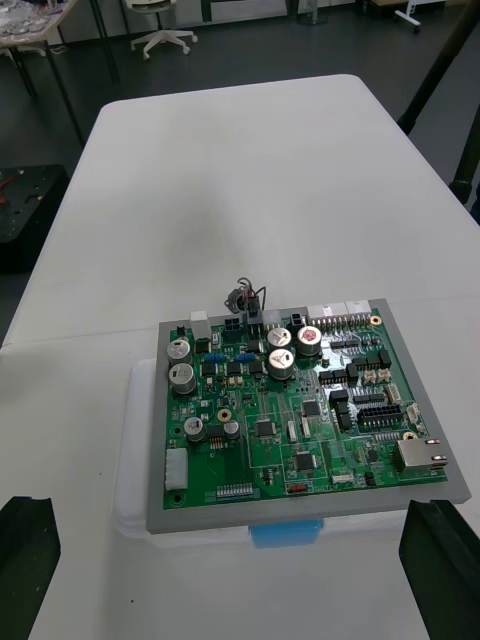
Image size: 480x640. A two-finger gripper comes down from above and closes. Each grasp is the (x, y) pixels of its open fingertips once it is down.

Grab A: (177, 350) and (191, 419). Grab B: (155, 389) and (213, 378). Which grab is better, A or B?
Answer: B

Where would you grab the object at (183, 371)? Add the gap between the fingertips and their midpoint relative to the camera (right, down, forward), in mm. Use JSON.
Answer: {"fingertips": [[144, 390], [223, 375]], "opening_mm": 59, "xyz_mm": [-37, 45, 287]}

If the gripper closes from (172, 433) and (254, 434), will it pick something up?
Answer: Yes

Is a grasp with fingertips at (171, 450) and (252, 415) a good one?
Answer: No

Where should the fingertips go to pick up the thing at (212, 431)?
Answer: [[210, 458], [216, 410]]

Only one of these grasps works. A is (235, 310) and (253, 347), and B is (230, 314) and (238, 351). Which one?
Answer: B

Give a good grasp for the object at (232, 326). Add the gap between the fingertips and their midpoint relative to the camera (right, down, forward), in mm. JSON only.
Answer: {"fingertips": [[223, 314], [244, 351]], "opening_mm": 41, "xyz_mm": [-1, 9, 313]}

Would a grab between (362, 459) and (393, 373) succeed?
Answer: No

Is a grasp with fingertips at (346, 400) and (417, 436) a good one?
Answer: No

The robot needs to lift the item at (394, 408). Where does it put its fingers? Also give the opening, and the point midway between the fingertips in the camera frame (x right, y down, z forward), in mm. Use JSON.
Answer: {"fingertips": [[344, 419], [415, 412]], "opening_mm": 47, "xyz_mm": [96, 63, 259]}

